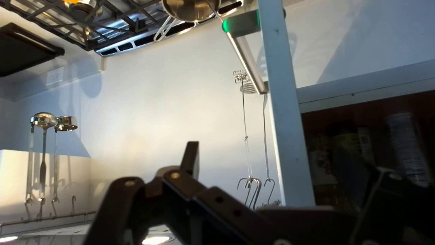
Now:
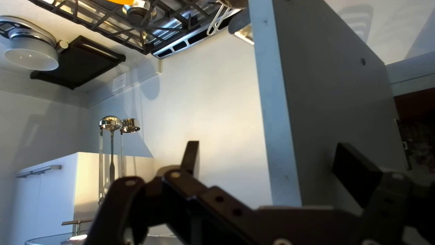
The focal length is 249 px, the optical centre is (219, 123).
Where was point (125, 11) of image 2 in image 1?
[68, 4]
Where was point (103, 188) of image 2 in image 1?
[31, 188]
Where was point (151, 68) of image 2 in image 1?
[93, 65]
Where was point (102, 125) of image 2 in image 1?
[34, 122]
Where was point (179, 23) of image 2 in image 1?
[126, 24]
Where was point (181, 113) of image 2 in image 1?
[124, 113]
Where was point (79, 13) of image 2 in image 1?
[12, 0]
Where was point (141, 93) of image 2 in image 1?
[81, 90]
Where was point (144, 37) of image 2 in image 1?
[88, 33]
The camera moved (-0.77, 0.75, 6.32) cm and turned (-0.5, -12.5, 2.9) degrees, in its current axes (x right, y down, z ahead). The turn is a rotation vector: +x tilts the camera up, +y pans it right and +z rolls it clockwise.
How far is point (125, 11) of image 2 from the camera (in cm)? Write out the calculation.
Same point in image 1: (68, 4)
Lens distortion: small
With the camera's turn undone = (68, 4) rotated by (0.5, 12.5, -2.9) degrees = (129, 19)
Parallax in y = 19 - 11 = 8 px, too small to triangulate
Depth by eye ~ 92.5 cm
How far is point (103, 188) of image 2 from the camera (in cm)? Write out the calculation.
Same point in image 1: (31, 188)
Lens distortion: small
With the camera's turn undone = (31, 188) rotated by (0.5, 12.5, -2.9) degrees = (108, 185)
Parallax in x = 108 - 103 = 5 px, too small to triangulate
Depth by eye ~ 90.0 cm
